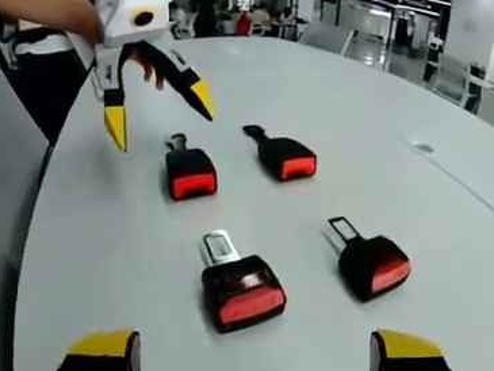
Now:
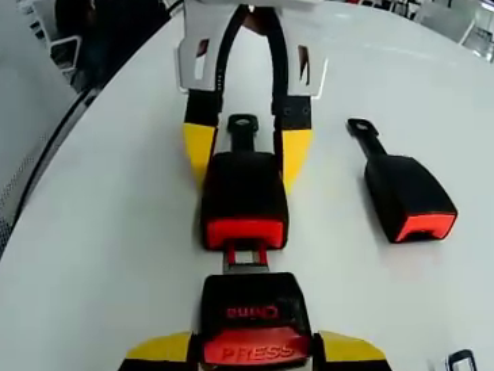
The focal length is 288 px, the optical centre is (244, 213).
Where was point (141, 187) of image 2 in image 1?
[120, 183]
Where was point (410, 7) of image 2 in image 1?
[299, 27]
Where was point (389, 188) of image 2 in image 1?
[271, 153]
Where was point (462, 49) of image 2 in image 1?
[341, 57]
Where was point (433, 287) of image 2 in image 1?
[313, 199]
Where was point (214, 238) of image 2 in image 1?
[177, 191]
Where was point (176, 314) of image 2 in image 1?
[167, 234]
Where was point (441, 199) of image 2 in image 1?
[304, 152]
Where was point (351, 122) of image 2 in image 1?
[245, 128]
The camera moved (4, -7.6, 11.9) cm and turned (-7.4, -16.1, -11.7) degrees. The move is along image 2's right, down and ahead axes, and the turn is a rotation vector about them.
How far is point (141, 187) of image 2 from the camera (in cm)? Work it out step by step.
Same point in image 1: (120, 183)
Lens distortion: too large to triangulate
Depth: about 21.3 cm
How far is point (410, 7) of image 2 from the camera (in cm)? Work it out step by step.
Same point in image 1: (299, 27)
Lens distortion: too large to triangulate
Depth: about 280.0 cm
